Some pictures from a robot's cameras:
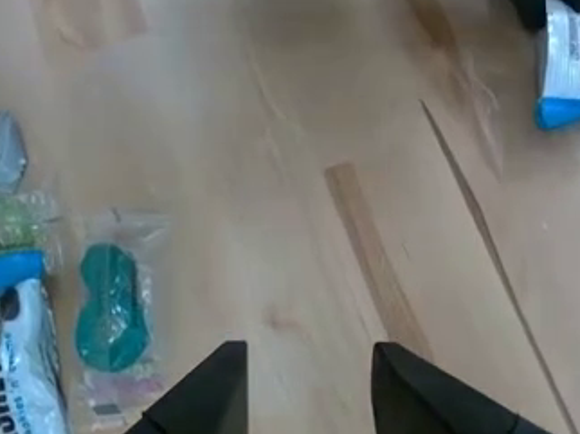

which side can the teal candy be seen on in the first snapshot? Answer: Left.
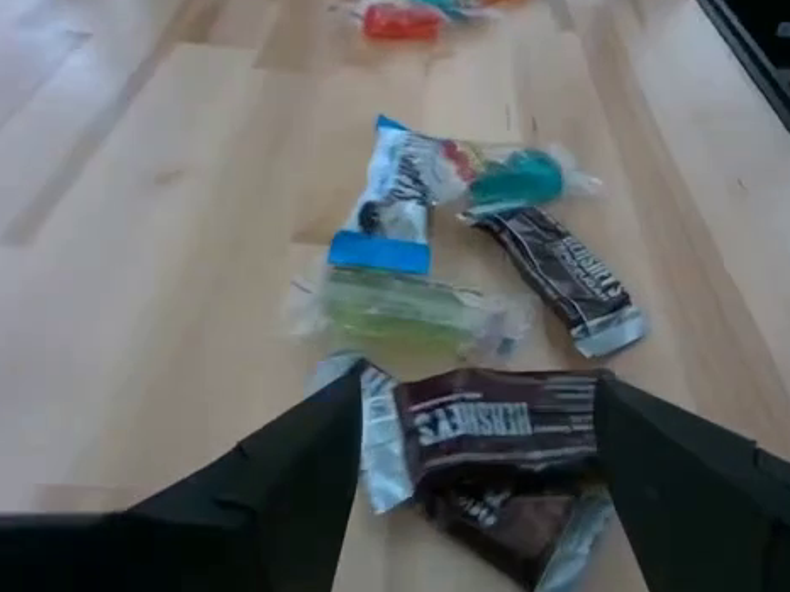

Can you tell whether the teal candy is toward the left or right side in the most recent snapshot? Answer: Right.
